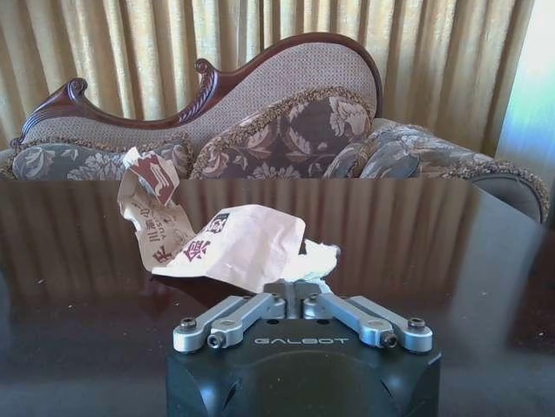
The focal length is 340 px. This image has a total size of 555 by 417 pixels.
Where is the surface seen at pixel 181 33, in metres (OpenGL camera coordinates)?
(-0.537, 0.981, -1.901)

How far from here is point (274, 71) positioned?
1484mm

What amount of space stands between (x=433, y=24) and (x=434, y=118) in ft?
1.758

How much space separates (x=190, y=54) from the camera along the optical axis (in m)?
1.953

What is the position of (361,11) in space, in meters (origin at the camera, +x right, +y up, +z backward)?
(0.478, 1.126, -1.950)

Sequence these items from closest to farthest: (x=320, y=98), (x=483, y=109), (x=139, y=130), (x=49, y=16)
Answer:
(x=320, y=98) → (x=139, y=130) → (x=49, y=16) → (x=483, y=109)

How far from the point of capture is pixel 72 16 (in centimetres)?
184.6

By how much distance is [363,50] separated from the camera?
151.4cm

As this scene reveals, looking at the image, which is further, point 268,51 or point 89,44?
point 89,44

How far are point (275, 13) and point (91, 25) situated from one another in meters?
1.022

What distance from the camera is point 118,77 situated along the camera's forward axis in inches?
77.55

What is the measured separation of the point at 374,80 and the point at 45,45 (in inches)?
71.35

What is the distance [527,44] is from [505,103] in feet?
1.774

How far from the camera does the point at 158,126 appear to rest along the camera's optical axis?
154.8 cm

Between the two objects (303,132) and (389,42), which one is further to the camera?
(389,42)

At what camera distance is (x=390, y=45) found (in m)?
2.014

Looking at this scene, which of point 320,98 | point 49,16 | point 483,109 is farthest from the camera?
point 483,109

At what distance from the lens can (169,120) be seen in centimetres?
157.1

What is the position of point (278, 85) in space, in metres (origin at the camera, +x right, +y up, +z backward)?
(0.004, 0.532, -1.471)

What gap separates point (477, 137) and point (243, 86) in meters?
1.612

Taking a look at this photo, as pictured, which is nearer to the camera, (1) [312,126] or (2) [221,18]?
(1) [312,126]

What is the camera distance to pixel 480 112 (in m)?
2.168

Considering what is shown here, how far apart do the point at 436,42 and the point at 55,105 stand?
81.69 inches
